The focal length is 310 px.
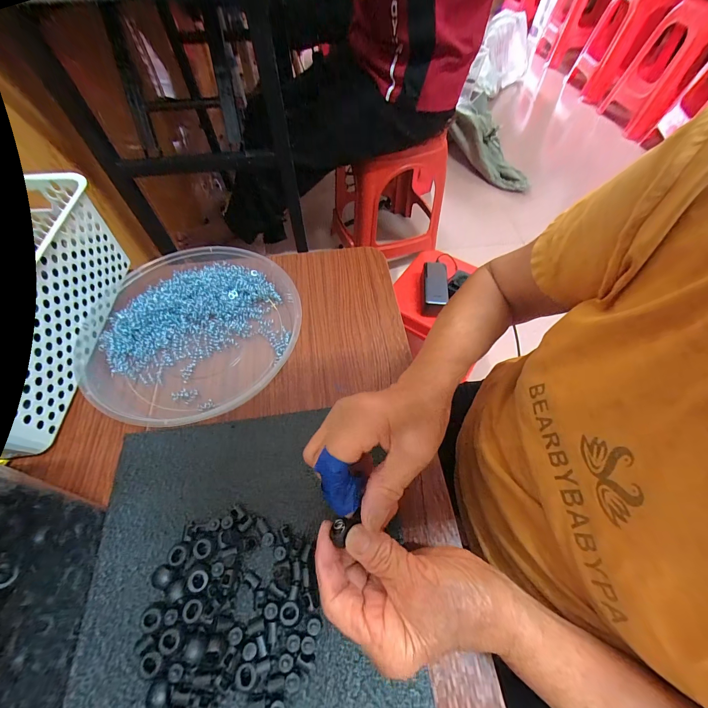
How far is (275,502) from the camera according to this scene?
273 mm

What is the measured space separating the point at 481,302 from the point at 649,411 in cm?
16.9

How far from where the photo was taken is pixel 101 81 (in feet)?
1.764

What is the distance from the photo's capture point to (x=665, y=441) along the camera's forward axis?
0.179 metres

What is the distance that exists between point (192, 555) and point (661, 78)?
8.344ft

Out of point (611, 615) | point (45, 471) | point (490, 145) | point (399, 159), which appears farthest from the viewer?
point (490, 145)

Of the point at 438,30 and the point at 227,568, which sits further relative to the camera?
the point at 438,30

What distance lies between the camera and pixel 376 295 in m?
0.406

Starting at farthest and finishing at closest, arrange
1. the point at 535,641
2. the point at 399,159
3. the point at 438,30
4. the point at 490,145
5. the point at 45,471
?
the point at 490,145 > the point at 399,159 > the point at 438,30 > the point at 45,471 > the point at 535,641

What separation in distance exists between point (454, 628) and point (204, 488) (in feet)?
0.721

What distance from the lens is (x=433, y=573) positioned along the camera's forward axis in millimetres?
183

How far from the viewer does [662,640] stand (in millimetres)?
178

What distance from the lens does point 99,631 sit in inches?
9.04

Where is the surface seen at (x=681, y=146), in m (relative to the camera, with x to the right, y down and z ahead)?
(0.185, -0.117, 0.176)

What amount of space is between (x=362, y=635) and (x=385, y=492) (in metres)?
0.075

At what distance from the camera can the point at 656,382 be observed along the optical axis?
18.5 centimetres

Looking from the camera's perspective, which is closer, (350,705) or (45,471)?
(350,705)

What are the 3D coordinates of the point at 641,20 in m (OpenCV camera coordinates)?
(1.465, -1.698, 1.584)

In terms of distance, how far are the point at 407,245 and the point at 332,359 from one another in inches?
32.23

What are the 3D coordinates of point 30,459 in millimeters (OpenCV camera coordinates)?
(-313, 102, 300)

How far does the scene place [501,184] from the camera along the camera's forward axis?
141.6 cm

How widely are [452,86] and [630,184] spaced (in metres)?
0.700

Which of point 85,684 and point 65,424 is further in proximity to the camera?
point 65,424
